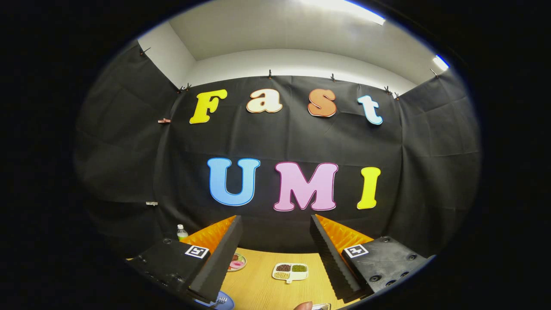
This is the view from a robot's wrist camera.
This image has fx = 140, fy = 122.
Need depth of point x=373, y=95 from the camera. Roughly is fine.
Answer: Around 78cm.
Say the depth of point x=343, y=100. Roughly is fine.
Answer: Around 81cm.
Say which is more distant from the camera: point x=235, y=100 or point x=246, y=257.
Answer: Point x=235, y=100.
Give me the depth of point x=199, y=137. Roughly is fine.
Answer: Around 90cm.
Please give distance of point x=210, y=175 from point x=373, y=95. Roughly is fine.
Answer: Around 135cm.
